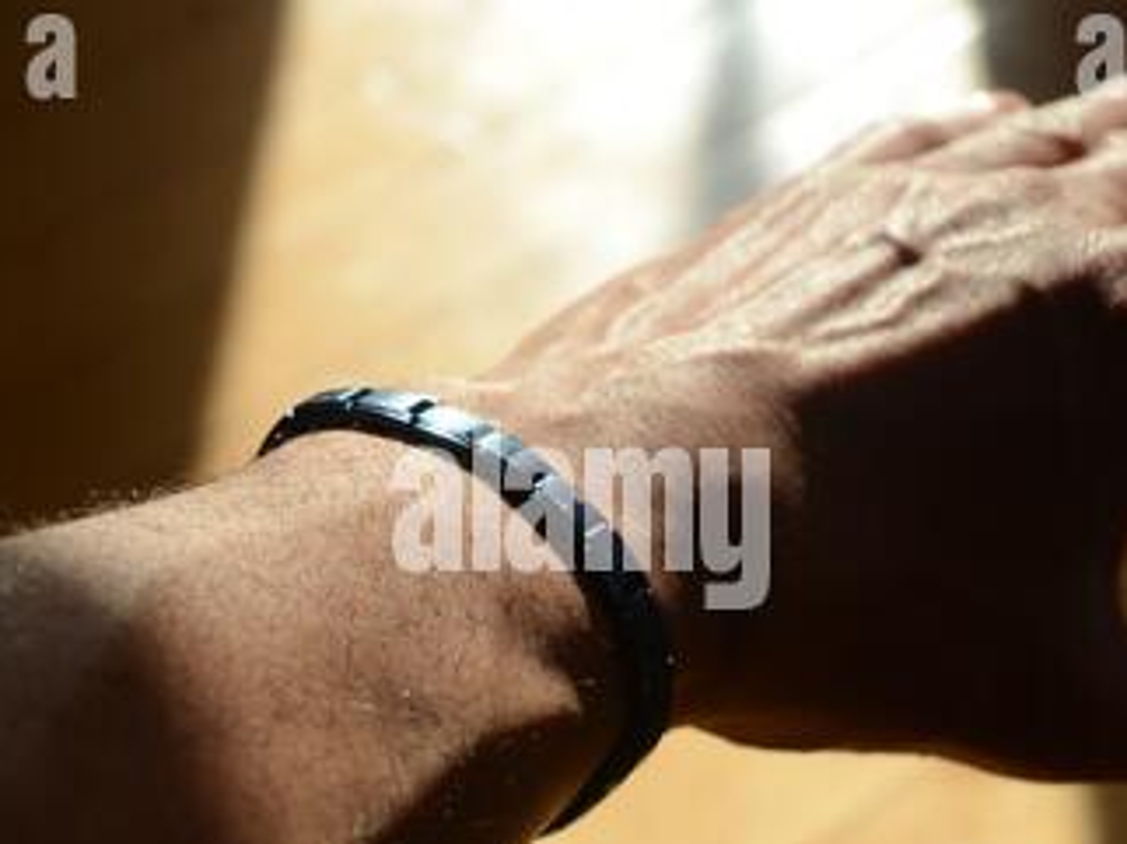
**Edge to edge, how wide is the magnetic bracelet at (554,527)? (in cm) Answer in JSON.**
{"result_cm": 0.7}

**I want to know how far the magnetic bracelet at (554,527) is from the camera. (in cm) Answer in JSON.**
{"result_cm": 40.6}

